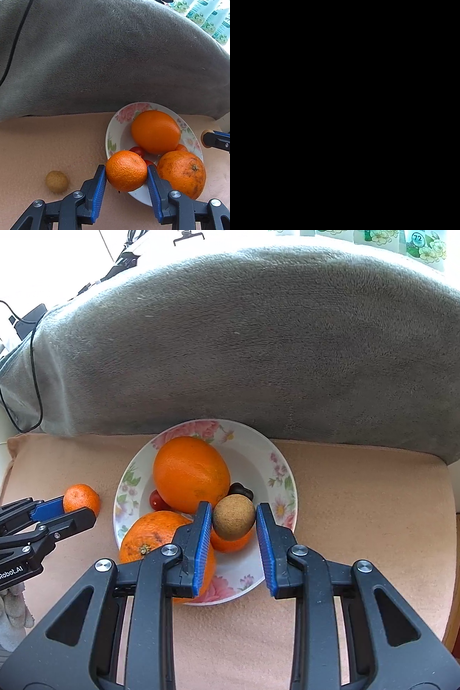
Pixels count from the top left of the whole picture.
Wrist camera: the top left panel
Measured across, the mandarin @ [126, 170] comes to three centimetres.
The distance between the lens and the mandarin @ [126, 170] is ten centimetres.
